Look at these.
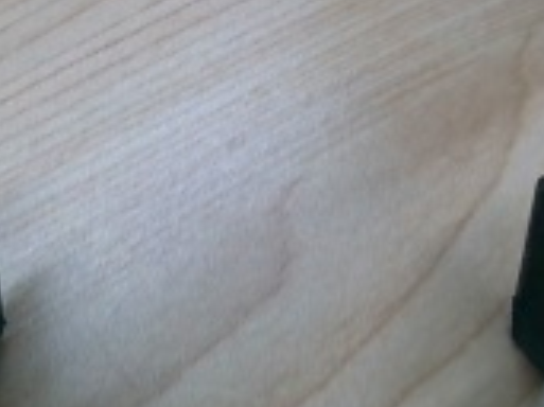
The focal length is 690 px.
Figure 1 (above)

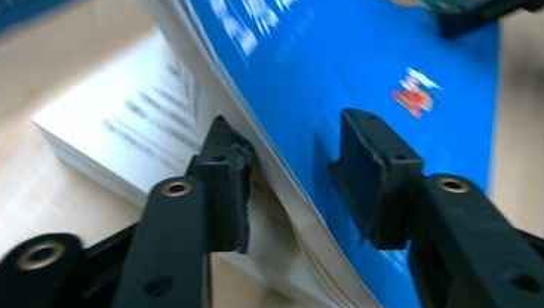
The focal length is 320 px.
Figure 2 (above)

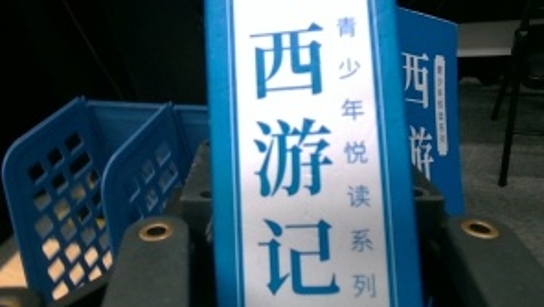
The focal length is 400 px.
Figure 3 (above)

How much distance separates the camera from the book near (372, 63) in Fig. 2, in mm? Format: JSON {"estimate_mm": 163}
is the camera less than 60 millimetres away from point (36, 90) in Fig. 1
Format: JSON {"estimate": false}
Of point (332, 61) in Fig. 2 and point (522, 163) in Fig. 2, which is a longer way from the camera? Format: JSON {"estimate": "point (522, 163) in Fig. 2"}
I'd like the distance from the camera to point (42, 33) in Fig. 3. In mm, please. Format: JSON {"estimate_mm": 1288}
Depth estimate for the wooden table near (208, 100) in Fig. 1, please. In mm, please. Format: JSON {"estimate_mm": 119}
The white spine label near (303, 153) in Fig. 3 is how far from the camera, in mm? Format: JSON {"estimate_mm": 70}
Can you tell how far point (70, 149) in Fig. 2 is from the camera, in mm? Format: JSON {"estimate_mm": 136}
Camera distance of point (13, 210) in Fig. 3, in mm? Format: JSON {"estimate_mm": 259}
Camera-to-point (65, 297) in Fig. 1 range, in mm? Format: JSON {"estimate_mm": 100}
